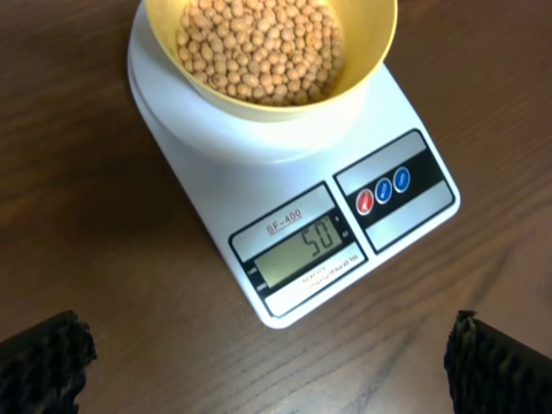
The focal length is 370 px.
From where the picture was taken, the spot at pixel 432,217 is about 24 centimeters away.
The spot at pixel 301,68 and the spot at pixel 432,217 sit about 12 centimeters from each other.
The range from the camera to the spot at pixel 208,37 is 20 centimeters.
